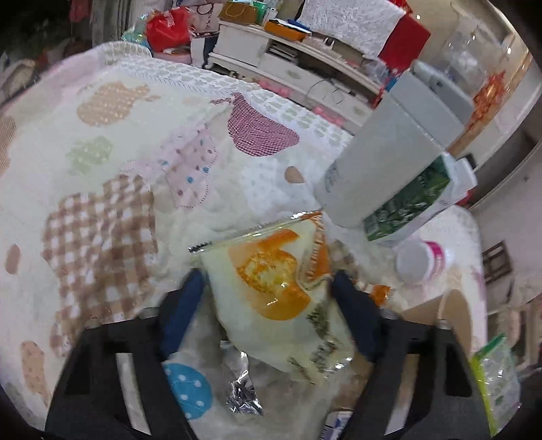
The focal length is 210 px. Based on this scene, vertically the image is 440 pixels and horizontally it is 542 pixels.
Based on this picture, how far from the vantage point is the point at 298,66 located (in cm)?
124.9

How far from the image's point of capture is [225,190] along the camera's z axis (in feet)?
0.60

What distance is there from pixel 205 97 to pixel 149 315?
11.19 inches

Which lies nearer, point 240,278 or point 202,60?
point 240,278

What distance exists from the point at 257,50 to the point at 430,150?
160.0 cm

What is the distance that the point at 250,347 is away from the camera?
96 millimetres

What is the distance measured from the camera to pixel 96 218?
125 millimetres

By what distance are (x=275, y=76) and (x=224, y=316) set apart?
166.3 cm

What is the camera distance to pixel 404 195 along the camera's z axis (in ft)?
0.56

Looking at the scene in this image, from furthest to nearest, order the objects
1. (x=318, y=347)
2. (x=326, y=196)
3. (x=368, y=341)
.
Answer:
(x=326, y=196)
(x=318, y=347)
(x=368, y=341)

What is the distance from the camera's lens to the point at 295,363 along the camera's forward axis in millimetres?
90

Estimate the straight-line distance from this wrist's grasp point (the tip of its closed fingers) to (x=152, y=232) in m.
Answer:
0.09

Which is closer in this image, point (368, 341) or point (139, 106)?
point (368, 341)

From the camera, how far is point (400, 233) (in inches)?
7.59

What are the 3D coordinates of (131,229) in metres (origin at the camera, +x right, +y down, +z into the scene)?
(-0.094, 0.005, 0.122)

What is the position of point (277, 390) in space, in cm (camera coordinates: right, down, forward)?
(0.7, 12.0, 11.3)

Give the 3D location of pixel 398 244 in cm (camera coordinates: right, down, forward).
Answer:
(15.9, 2.8, 21.7)

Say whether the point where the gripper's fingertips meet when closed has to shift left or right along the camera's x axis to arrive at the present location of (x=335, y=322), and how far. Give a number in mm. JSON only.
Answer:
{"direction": "right", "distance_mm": 36}

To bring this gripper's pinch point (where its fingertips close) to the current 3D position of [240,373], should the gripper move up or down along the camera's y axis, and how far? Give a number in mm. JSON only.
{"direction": "down", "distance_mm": 67}

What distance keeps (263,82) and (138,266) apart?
1.64 metres

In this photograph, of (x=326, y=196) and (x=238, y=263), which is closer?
(x=238, y=263)

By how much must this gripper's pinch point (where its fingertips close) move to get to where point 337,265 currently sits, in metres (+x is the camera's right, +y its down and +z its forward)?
(0.063, 0.004, 0.048)

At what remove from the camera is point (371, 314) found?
0.238 ft

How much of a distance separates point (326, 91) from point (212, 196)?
1526 millimetres

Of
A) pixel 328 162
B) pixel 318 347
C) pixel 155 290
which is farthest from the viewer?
pixel 328 162

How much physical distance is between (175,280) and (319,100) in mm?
1614

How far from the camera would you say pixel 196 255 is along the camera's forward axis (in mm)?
132
